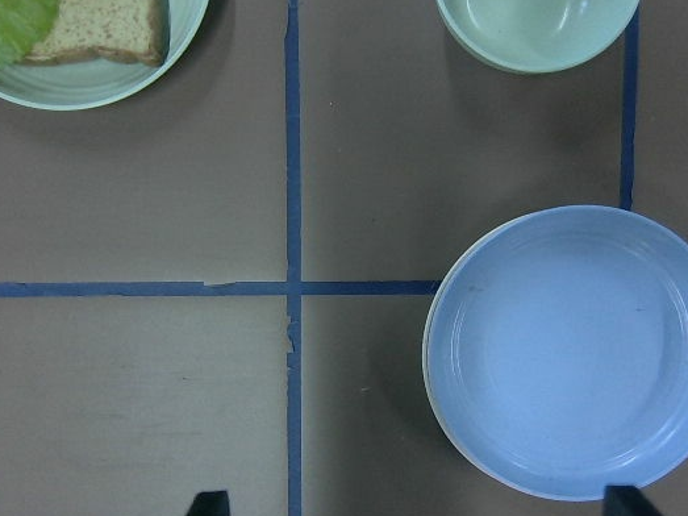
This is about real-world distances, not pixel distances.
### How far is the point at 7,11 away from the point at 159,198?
151 millimeters

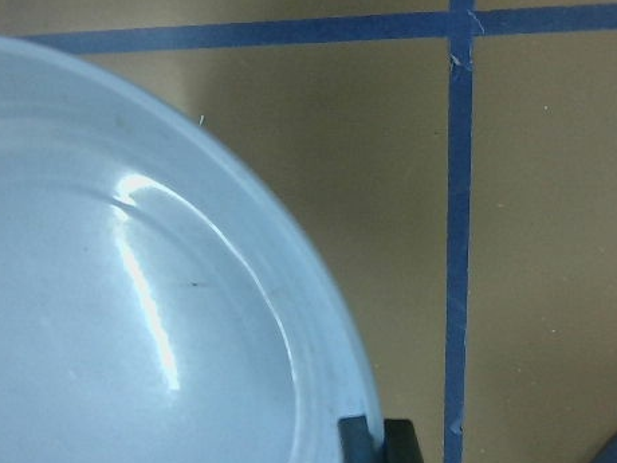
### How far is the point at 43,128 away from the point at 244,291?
70 millimeters

